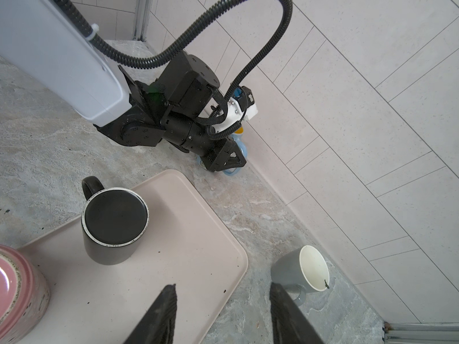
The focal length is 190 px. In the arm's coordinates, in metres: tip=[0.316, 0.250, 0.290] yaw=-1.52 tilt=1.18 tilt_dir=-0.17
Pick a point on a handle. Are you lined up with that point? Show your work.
Handle: at (91, 185)
Spot straight below the gripper: (134, 330)
Offset right in the image ≈ -0.108 m
Offset up in the image ≈ 0.152 m
Image right, in the arm's axes = (cos(yaw), sin(yaw)) = (cos(-1.52), sin(-1.52)) = (0.051, -0.999)
Image up, in the arm's axes = (-sin(yaw), cos(yaw)) = (0.999, 0.051)
Move = offset right × image right + offset up × image up = -0.108 × (0.051, -0.999) + 0.152 × (0.999, 0.051) = (0.146, 0.116) m
New position = tip + move = (0.316, 0.250) + (0.146, 0.116) = (0.462, 0.366) m
Distance to move = √(0.146² + 0.116²) = 0.186 m
Lined up (within 0.02 m)? 0.186 ≥ 0.02, so no
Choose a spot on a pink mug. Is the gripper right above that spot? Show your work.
Pink mug: at (1, 287)
Spot straight below the gripper: (134, 330)
Offset right in the image ≈ -0.131 m
Offset up in the image ≈ 0.022 m
Image right, in the arm's axes = (cos(yaw), sin(yaw)) = (cos(-1.52), sin(-1.52)) = (0.051, -0.999)
Image up, in the arm's axes = (-sin(yaw), cos(yaw)) = (0.999, 0.051)
Move = offset right × image right + offset up × image up = -0.131 × (0.051, -0.999) + 0.022 × (0.999, 0.051) = (0.015, 0.132) m
New position = tip + move = (0.316, 0.250) + (0.015, 0.132) = (0.331, 0.382) m
Distance to move = √(0.015² + 0.132²) = 0.133 m
Lined up (within 0.02 m)? 0.133 ≥ 0.02, so no
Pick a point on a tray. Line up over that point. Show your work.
Tray: at (189, 252)
Spot straight below the gripper: (134, 330)
Offset right in the image ≈ 0.072 m
Offset up in the image ≈ 0.117 m
Image right, in the arm's axes = (cos(yaw), sin(yaw)) = (cos(-1.52), sin(-1.52)) = (0.051, -0.999)
Image up, in the arm's axes = (-sin(yaw), cos(yaw)) = (0.999, 0.051)
Move = offset right × image right + offset up × image up = 0.072 × (0.051, -0.999) + 0.117 × (0.999, 0.051) = (0.121, -0.066) m
New position = tip + move = (0.316, 0.250) + (0.121, -0.066) = (0.437, 0.184) m
Distance to move = √(0.121² + (-0.066)²) = 0.138 m
Already lined up (within 0.02 m)? 0.138 ≥ 0.02, so no
